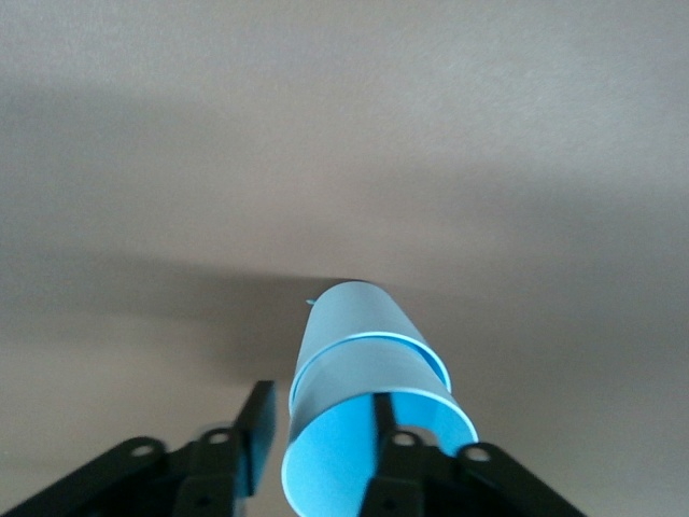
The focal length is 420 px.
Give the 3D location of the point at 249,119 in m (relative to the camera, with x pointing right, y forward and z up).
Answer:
(-0.053, 0.223, 0.077)

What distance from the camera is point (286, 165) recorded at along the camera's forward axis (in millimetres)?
233

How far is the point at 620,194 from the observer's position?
0.254m

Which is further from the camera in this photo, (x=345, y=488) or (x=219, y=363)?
(x=219, y=363)

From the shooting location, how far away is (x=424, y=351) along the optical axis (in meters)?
0.187

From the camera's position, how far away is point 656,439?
33.1cm

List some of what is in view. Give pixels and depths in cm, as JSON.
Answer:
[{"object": "nested blue cups", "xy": [365, 404], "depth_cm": 15.3}]

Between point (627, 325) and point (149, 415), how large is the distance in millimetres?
337

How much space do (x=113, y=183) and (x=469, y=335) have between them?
0.778 ft

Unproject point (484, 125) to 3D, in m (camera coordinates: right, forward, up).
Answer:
(0.077, 0.234, 0.077)

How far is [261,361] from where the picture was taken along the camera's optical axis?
276 millimetres

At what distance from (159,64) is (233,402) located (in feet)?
0.694

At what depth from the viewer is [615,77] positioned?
23.0 cm

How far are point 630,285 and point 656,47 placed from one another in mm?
144

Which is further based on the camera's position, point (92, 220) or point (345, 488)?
point (92, 220)

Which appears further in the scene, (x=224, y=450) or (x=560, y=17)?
(x=560, y=17)

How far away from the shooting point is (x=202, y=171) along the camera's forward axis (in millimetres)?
230

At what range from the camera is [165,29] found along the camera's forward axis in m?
0.205
